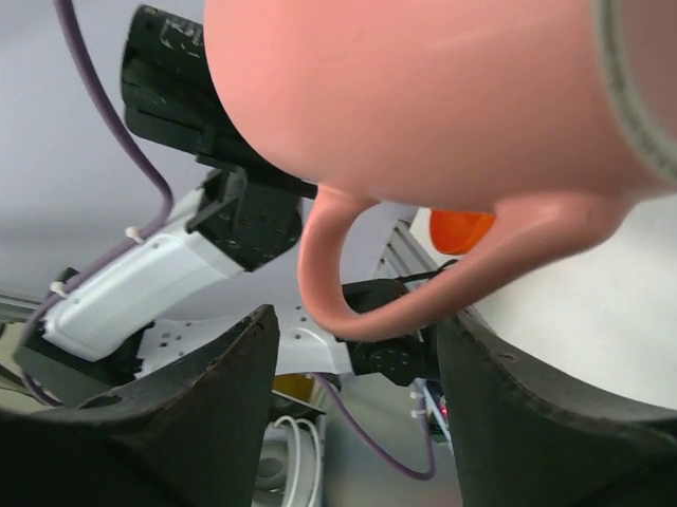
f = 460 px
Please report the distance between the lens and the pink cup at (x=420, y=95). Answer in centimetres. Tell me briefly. The camera is 6.6 cm from the pink cup at (x=420, y=95).
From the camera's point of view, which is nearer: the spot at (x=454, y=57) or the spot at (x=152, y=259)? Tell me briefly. the spot at (x=454, y=57)
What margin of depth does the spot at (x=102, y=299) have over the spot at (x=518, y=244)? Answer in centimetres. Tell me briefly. About 28.3 cm further away.
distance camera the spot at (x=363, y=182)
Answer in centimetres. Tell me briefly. 9.4 cm.
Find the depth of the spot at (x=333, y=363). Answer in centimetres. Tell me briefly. Maybe 42.0 cm.
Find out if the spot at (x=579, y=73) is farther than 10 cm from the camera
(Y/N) N
